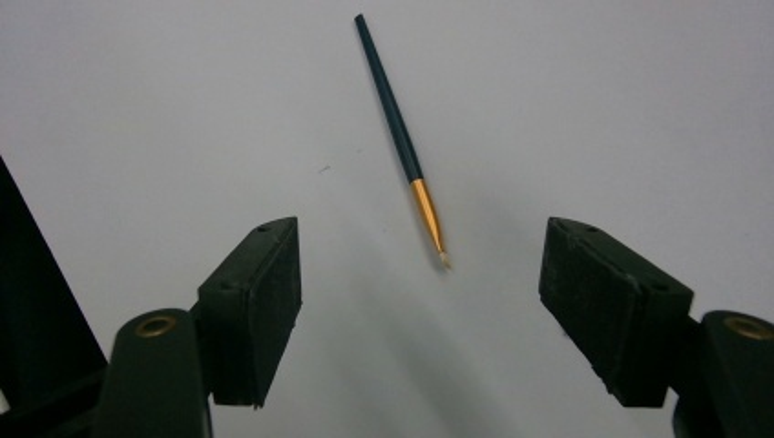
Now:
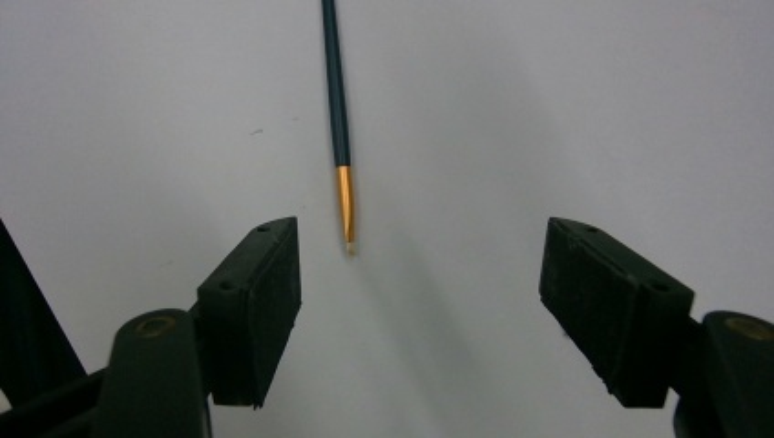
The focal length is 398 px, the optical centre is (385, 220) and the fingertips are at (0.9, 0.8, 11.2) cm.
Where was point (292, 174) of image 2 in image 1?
[367, 199]
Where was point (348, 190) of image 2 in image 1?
[428, 203]
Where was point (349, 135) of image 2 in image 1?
[415, 151]
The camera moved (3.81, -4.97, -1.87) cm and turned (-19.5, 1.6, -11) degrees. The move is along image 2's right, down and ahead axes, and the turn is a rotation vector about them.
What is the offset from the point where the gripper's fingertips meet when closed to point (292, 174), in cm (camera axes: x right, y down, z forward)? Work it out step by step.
Match in image 1: (367, 199)
Lens distortion: small
Without the rotation = (367, 199) rotated by (19.5, -1.6, 11) degrees = (372, 51)
Shift in y = 51 - 174 = -123 px
Pixels from centre = 51 - 220 = -169 px
Depth = (focal length × move down - pixels from centre × move ahead) / shift = (398 × (-4.97) - (-169) × (-1.87)) / (-123) = (-1978.06 - 316.03) / (-123) = -2294.09 / (-123) = 18.7 cm
Right of the camera = (x - centre x) × depth / focal length = (292 - 385) × 18.7 / 398 = -4.4 cm
Down from the camera = (y - centre y) × depth / focal length = (174 - 220) × 18.7 / 398 = -2.2 cm
From the fingertips = (right, down, depth) - fingertips = (-4.4, -2.2, 18.7) - (0.9, 0.8, 11.2) = (-5.3, -3.0, 7.5) cm
Between the fingers? no
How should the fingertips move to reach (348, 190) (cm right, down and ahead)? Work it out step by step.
Match in image 1: (428, 203)
Lens distortion: small
Without the rotation = (428, 203) rotated by (19.5, -1.6, 11) degrees = (436, 69)
Shift in y = 69 - 190 = -121 px
Pixels from centre = 69 - 220 = -151 px
Depth = (focal length × move down - pixels from centre × move ahead) / shift = (398 × (-4.97) - (-151) × (-1.87)) / (-121) = (-1978.06 - 282.37) / (-121) = -2260.43 / (-121) = 18.7 cm
Right of the camera = (x - centre x) × depth / focal length = (348 - 385) × 18.7 / 398 = -1.7 cm
Down from the camera = (y - centre y) × depth / focal length = (190 - 220) × 18.7 / 398 = -1.4 cm
From the fingertips = (right, down, depth) - fingertips = (-1.7, -1.4, 18.7) - (0.9, 0.8, 11.2) = (-2.6, -2.2, 7.5) cm
Between the fingers? no
